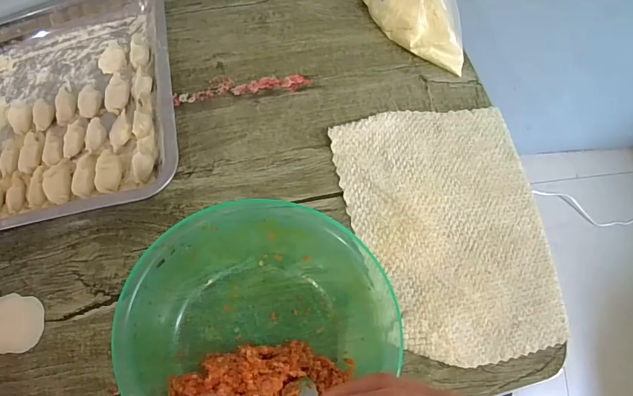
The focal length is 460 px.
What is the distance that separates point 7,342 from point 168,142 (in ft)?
0.912

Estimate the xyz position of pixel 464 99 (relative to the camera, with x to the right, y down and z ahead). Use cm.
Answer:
(19.1, -12.8, 55.4)

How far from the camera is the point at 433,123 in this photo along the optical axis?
0.527 m

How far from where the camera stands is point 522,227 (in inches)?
19.12

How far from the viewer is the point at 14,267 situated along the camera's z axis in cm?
42.4

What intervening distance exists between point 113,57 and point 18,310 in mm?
328

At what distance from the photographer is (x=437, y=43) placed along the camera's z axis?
22.03 inches

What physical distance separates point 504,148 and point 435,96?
10.5 cm

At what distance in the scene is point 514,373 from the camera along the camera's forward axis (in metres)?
0.424

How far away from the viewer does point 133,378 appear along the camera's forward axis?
0.330 meters

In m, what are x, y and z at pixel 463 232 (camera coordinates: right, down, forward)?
(0.159, 0.032, 0.473)

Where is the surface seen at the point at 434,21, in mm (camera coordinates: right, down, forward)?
(160, -231, 554)

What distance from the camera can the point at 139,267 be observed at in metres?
0.358

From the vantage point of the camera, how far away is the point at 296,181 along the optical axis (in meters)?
0.484

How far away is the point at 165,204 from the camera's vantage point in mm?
464
